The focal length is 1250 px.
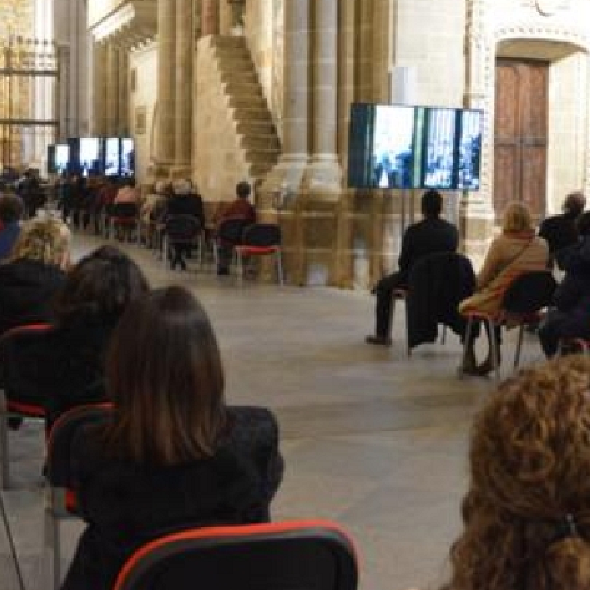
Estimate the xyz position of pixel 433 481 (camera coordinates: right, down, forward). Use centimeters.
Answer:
(60, 81, 546)

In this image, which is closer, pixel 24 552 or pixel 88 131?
pixel 24 552

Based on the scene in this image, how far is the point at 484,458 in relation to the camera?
4.61 feet

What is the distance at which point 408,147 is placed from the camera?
11.9 m

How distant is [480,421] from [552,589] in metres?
0.20

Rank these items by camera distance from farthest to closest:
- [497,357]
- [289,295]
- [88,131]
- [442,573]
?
[88,131]
[289,295]
[497,357]
[442,573]

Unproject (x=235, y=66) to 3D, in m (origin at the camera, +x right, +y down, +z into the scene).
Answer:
(-0.86, -3.30, 17.92)

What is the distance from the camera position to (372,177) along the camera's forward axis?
11906 millimetres

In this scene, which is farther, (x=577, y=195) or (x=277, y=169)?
(x=277, y=169)

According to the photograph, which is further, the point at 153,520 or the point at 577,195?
the point at 577,195

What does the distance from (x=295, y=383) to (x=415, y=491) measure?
8.43 ft

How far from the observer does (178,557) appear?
87.2 inches

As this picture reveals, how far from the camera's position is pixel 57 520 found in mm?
3527

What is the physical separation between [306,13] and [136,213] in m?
6.69

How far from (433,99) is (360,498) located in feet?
29.7

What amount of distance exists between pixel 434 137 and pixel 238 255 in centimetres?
321

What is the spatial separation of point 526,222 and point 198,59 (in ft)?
39.2

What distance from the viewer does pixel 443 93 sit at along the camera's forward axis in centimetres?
1367

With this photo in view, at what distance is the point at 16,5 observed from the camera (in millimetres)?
38169

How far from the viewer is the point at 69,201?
24502mm

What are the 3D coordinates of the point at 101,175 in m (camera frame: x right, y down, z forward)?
(-3.83, -2.36, 24.66)

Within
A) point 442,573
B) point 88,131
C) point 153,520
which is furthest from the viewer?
point 88,131

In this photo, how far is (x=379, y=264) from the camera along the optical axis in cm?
1342
